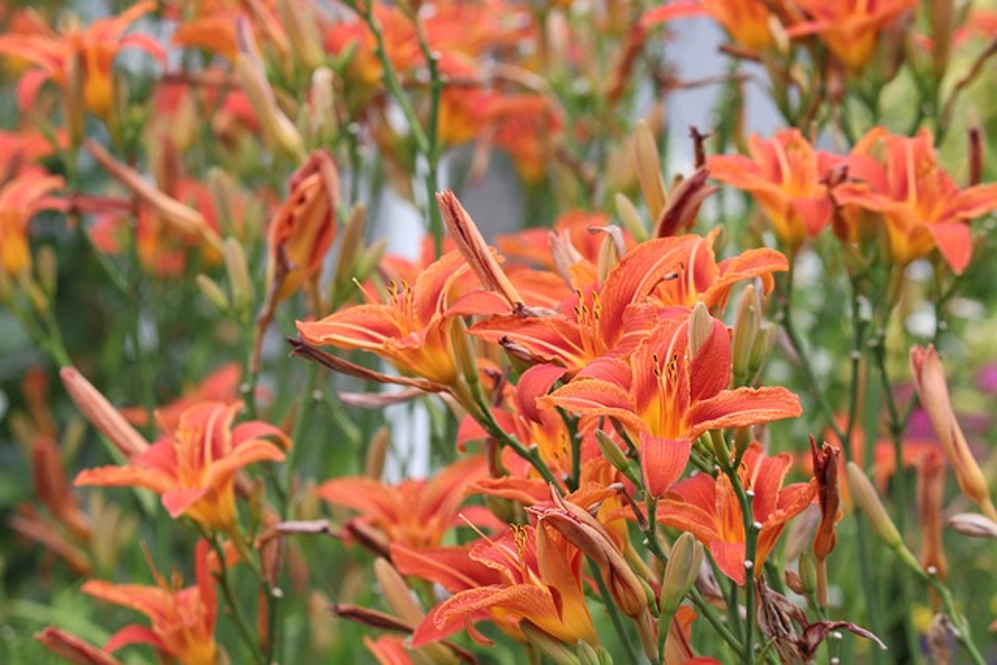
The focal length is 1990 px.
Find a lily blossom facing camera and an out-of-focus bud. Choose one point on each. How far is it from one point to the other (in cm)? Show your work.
Lily blossom facing camera: pixel (197, 463), depth ≈ 92.0 cm
Out-of-focus bud: pixel (302, 226), depth ≈ 98.0 cm
Gap across the image ≈ 12.1 cm
Depth gap = 98.0 - 92.0 = 6.0 cm
Distance = √(gap across the image² + depth gap²) = √(12.1² + 6.0²) = 13.5 cm
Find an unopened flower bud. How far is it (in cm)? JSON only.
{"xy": [264, 95], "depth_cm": 108.1}
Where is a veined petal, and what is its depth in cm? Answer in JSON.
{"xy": [742, 408], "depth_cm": 73.0}
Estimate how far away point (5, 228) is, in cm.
119.7
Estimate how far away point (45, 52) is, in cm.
123.0
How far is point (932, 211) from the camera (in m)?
0.928
